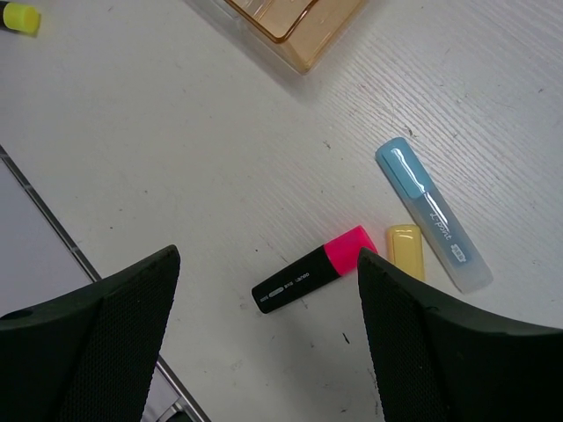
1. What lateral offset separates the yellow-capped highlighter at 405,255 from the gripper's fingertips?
0.093 meters right
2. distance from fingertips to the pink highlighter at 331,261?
0.115 meters
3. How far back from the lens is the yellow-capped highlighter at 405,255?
0.241 meters
